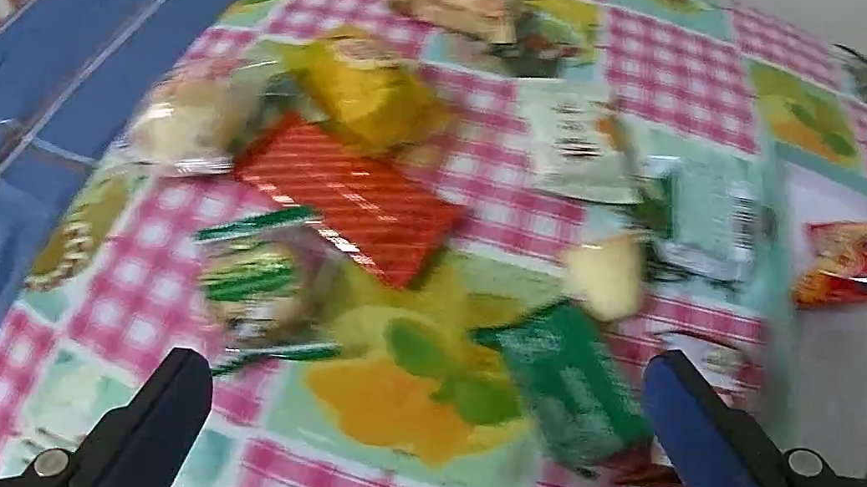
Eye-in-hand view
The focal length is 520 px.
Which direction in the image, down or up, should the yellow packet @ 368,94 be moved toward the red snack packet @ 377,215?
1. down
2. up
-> 1. down
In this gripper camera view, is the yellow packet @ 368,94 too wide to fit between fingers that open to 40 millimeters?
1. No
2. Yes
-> 2. Yes
